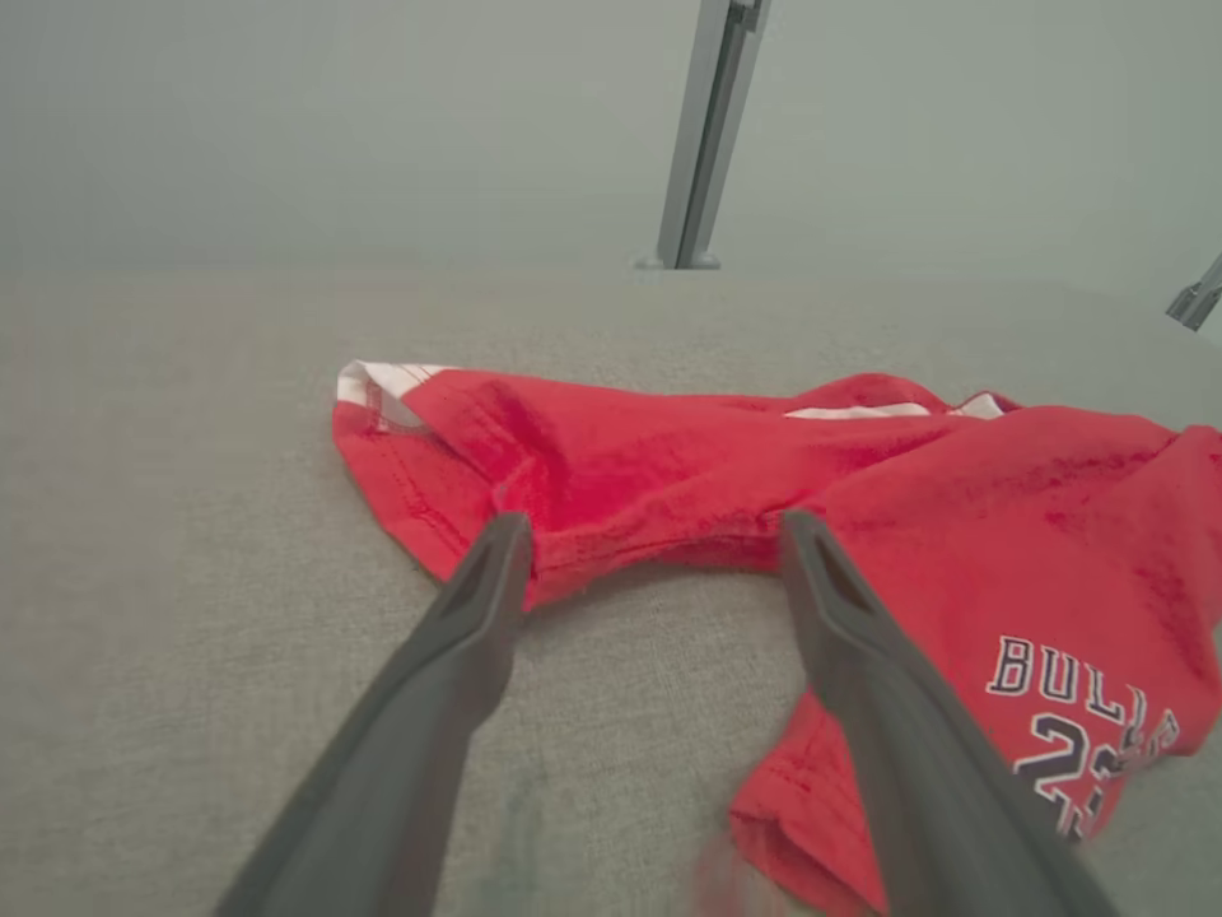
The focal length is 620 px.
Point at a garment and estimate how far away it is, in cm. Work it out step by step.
Location: (1050, 530)
Opposite edges: (405, 365), (1214, 657)
Size in the image = √((1214 - 405)² + (657 - 365)²) = 860 px
Physical size ≈ 29.8 cm
Distance = focal length · physical size / size in the image = 620 · 29.8 / 860 = 21.5 cm
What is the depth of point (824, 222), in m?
0.765
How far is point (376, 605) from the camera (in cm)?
19.6
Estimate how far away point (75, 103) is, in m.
0.455
